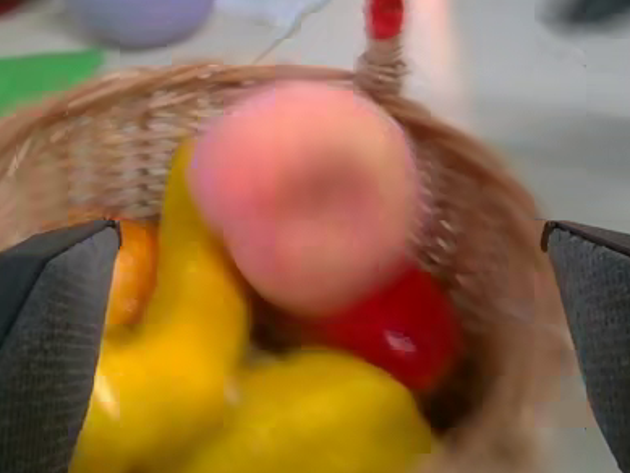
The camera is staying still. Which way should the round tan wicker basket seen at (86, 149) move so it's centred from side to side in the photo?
Right.
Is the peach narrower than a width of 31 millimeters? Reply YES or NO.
NO.
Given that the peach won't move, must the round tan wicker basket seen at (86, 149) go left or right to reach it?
Right.
